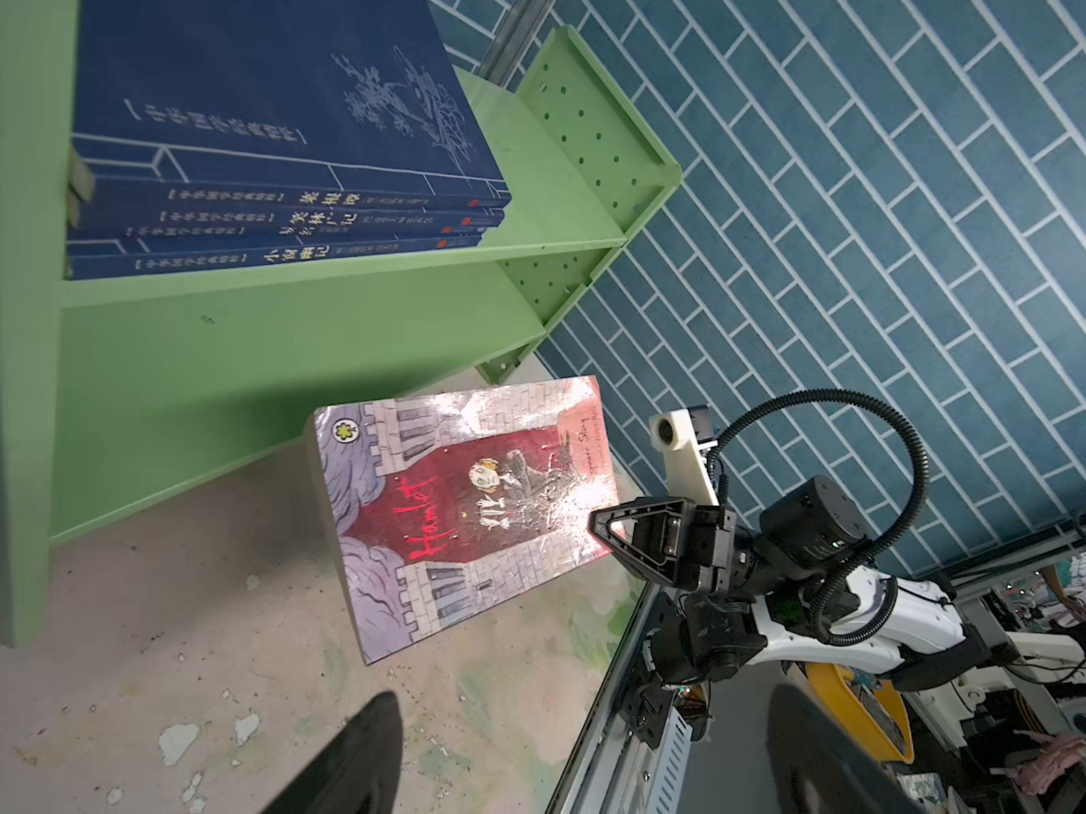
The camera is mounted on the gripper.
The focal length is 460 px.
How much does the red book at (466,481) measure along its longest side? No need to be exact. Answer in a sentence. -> Judging from the image, the red book at (466,481) is about 19 centimeters long.
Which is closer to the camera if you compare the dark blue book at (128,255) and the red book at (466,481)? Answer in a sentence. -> Weighing the dark blue book at (128,255) against the red book at (466,481) for camera distance, the nearer is the dark blue book.
